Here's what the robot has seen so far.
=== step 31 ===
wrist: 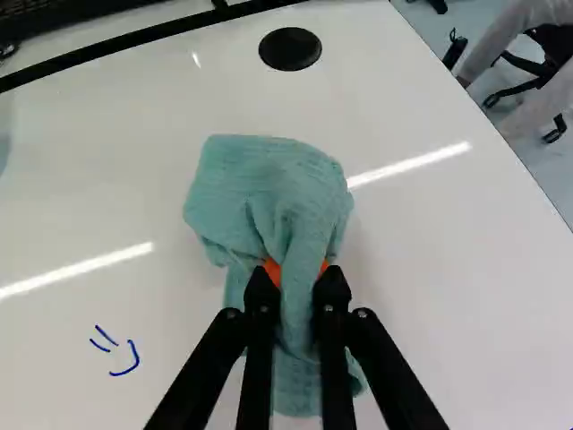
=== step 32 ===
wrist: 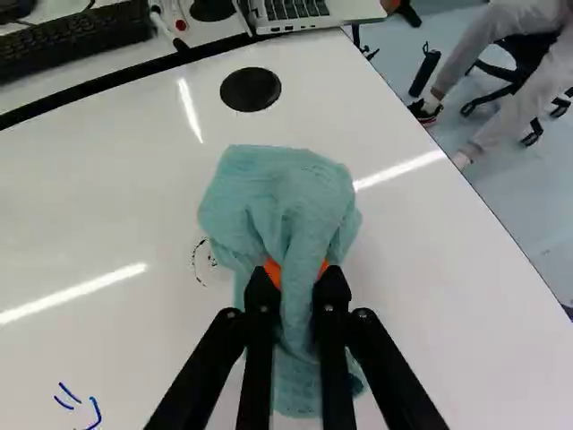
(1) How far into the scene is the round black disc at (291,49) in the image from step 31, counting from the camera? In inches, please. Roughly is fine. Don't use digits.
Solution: twelve inches
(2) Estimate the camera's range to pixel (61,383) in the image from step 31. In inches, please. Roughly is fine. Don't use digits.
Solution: seven inches
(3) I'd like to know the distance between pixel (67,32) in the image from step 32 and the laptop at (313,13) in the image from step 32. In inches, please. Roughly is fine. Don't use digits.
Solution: sixteen inches
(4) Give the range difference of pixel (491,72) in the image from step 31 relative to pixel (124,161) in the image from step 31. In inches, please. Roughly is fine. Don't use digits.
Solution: forty-two inches
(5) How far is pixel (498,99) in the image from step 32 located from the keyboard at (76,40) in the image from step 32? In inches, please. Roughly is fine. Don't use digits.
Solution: seventy-nine inches
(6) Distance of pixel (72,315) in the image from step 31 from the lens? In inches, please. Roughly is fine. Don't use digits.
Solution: eight inches
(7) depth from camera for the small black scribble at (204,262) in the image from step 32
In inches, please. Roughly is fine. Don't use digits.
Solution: nine inches
